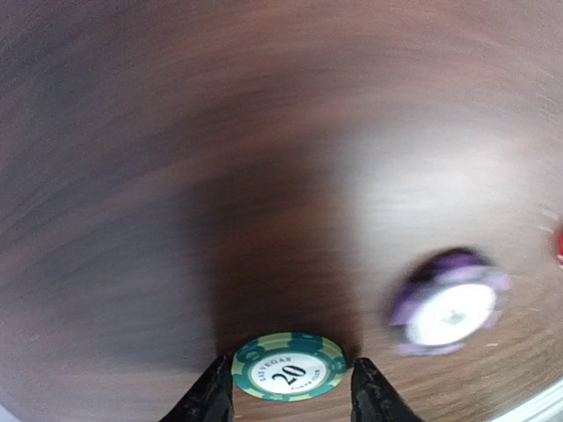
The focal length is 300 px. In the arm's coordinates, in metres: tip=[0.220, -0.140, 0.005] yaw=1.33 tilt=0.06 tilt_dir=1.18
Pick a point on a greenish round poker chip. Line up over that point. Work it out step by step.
Greenish round poker chip: pixel (282, 367)
Where the gripper would land: (292, 372)
Error right in the image ~ -0.003 m
Error up in the image ~ 0.009 m
Image right, in the arm's axes = (cos(yaw), sin(yaw)) = (cos(1.33), sin(1.33)) = (0.238, 0.971)
Image up, in the arm's axes = (-sin(yaw), cos(yaw)) = (-0.971, 0.238)
Move = error right * image right + error up * image up = -0.003 * (0.238, 0.971) + 0.009 * (-0.971, 0.238) = (-0.009, -0.001) m
Target = tip + move = (0.220, -0.140) + (-0.009, -0.001) = (0.211, -0.141) m
Length of the move = sqrt((-0.009)**2 + (-0.001)**2) = 0.009 m
Lined up already (within 0.02 m)? 0.009 < 0.02, so yes
